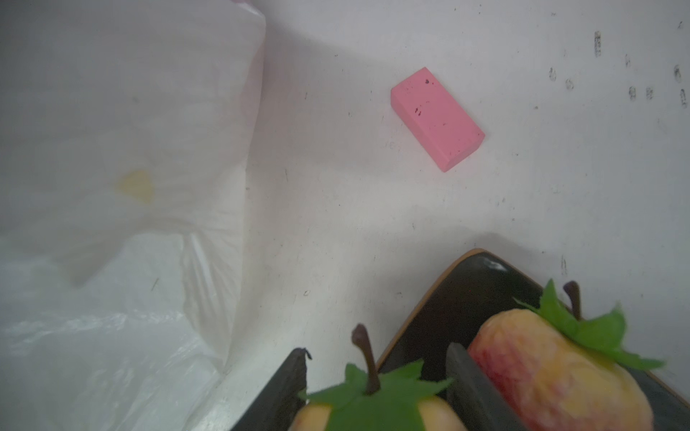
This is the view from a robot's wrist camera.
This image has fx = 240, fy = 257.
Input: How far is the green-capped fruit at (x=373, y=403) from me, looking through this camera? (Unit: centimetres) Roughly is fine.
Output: 7 cm
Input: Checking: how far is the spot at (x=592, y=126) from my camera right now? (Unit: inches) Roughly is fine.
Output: 7 in
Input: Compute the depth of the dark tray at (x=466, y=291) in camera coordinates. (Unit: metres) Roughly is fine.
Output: 0.13 m
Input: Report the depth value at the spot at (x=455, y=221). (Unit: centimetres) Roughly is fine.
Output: 15 cm
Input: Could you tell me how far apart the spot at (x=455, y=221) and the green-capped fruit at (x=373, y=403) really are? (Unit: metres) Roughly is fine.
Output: 0.11 m
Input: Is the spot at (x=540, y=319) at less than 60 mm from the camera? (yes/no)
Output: No
